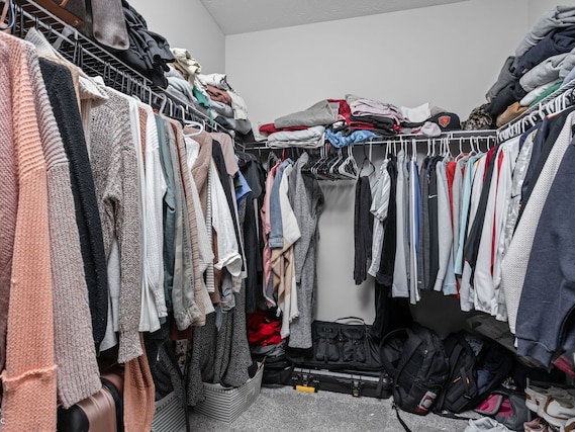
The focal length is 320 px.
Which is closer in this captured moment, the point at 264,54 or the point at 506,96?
the point at 506,96

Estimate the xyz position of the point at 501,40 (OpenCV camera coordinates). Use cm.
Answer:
(150, -122, 228)

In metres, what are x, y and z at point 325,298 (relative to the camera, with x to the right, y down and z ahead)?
(0.30, 0.65, 2.52)

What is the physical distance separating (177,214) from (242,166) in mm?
898

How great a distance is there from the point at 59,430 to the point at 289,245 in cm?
149

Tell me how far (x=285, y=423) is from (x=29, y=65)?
1893 millimetres

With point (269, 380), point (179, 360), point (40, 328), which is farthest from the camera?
point (269, 380)

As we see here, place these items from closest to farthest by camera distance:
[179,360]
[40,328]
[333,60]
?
[40,328], [179,360], [333,60]

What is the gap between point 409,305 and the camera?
2.32 meters

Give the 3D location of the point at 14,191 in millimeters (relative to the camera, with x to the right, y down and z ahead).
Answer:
(-436, -39, 508)

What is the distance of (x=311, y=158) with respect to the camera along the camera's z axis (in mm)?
2294

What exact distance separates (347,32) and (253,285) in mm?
2073

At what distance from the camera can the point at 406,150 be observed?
231 cm

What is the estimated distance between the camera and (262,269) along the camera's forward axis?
6.30 feet

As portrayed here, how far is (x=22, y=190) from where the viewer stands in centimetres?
51

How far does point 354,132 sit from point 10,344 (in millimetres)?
1977

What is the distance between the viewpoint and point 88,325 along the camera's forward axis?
58cm

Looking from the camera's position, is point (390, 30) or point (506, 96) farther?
point (390, 30)

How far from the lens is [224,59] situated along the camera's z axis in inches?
109

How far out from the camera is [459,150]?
230 centimetres

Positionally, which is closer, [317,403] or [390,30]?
[317,403]

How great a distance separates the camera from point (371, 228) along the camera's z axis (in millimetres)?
2029

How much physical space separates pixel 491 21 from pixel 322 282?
2.22m
